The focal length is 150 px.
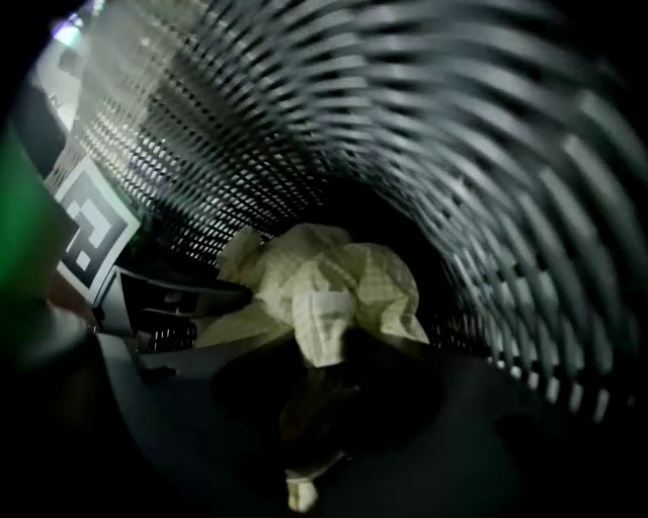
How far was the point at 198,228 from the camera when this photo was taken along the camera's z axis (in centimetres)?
18.4

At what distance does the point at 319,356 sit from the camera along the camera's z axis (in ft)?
0.271

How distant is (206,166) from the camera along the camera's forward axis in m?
0.124

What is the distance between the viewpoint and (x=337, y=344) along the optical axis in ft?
0.278
